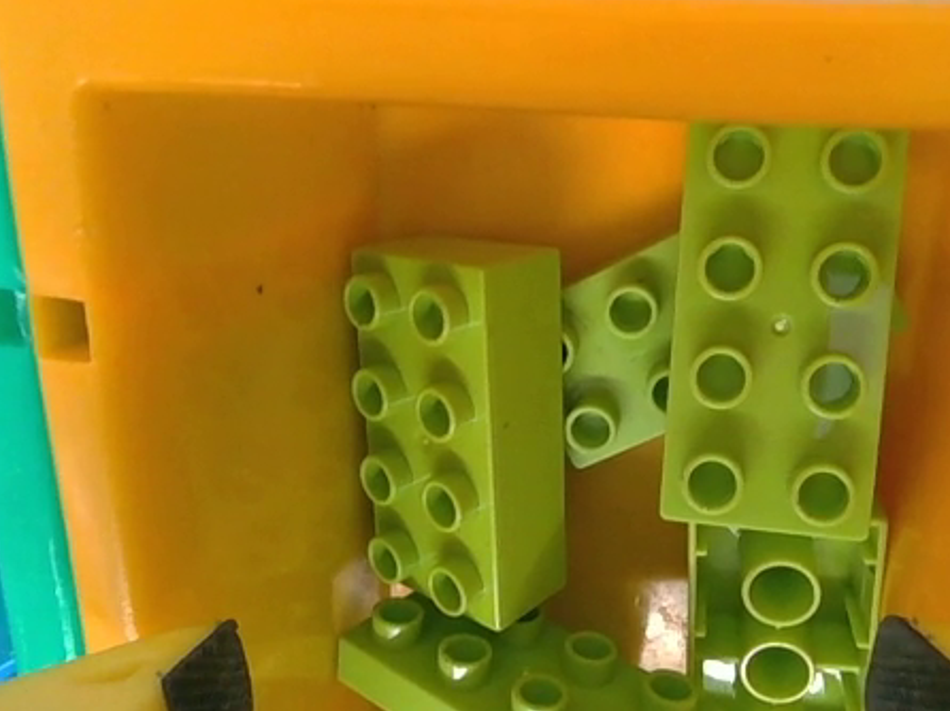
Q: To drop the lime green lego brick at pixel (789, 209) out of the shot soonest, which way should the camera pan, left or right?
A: Left
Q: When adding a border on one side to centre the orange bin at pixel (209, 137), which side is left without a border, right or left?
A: Right
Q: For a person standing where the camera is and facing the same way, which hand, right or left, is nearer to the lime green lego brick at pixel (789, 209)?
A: Right
